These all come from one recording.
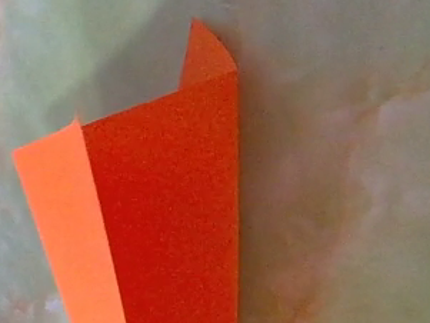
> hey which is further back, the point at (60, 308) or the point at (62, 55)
point at (60, 308)
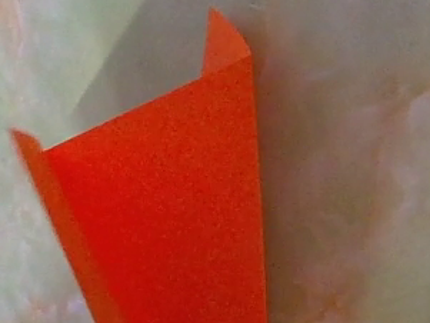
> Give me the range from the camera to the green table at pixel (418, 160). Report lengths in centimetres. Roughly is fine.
9
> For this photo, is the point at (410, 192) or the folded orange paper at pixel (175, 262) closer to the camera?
point at (410, 192)
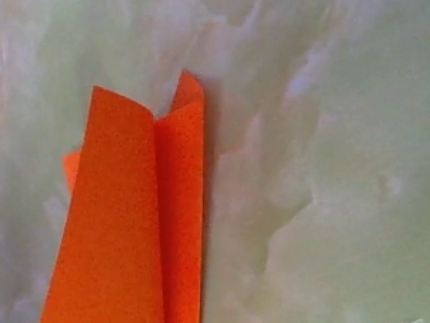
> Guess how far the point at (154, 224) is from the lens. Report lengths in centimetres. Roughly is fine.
17
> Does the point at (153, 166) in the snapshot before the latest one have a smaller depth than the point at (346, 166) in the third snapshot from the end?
nope
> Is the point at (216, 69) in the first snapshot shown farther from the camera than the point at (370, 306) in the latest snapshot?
nope
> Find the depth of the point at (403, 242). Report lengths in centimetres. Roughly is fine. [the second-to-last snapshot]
10
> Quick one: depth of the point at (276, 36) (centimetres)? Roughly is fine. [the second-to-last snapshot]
11
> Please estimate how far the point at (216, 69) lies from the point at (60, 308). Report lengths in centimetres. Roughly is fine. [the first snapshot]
12
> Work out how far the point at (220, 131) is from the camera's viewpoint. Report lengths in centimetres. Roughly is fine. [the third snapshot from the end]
11
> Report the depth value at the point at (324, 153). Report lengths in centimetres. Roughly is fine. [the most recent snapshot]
15
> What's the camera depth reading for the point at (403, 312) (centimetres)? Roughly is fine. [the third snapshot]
14
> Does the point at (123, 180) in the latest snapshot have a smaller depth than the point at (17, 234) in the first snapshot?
yep
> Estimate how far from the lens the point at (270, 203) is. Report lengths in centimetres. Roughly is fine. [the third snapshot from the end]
11
